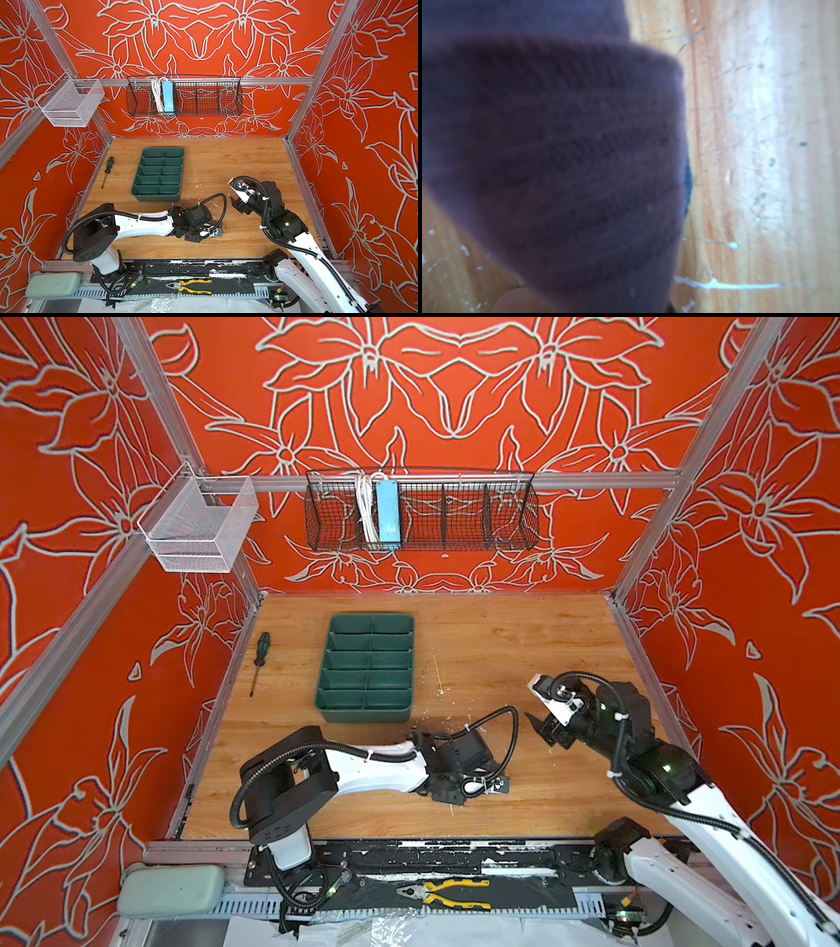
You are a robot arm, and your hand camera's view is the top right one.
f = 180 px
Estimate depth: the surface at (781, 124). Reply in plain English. Its depth is about 7.7 centimeters.
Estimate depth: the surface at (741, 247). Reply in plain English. Its depth is about 9.1 centimeters.
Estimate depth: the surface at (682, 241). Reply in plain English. Its depth is about 9.7 centimeters.
